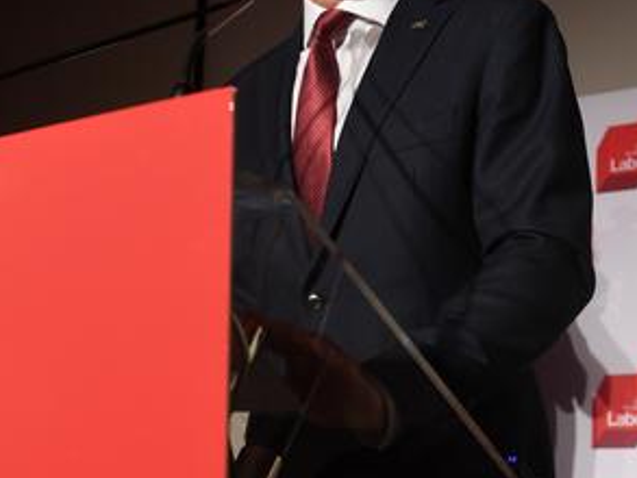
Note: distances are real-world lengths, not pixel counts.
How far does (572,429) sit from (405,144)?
120 cm

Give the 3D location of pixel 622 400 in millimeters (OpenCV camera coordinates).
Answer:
(588, 312, 2760)

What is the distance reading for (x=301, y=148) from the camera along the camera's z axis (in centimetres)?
187

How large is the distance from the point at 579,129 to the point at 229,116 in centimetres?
86

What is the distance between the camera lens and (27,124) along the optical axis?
4568 millimetres

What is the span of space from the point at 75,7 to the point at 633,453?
2561 millimetres

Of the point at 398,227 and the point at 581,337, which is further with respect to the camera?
the point at 581,337

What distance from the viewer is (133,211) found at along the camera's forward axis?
1.18 m

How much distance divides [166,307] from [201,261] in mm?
52

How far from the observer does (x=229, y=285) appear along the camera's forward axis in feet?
3.54

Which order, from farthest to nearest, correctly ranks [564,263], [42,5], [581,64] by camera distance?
[42,5], [581,64], [564,263]

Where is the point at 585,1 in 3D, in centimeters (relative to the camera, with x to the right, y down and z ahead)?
(64, -57, 337)

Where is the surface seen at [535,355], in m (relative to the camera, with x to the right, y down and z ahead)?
(0.24, 0.13, 1.59)

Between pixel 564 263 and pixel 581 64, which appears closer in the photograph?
pixel 564 263

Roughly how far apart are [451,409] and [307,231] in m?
0.22

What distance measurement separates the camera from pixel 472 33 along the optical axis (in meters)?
1.87

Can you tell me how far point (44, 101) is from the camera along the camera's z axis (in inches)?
178

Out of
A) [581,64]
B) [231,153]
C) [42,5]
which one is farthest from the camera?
[42,5]

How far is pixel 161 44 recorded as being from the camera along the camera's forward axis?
4230mm

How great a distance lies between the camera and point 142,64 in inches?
169

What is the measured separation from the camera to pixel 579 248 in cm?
171

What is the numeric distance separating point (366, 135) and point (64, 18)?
295 cm

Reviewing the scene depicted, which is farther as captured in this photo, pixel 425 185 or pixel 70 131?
pixel 425 185
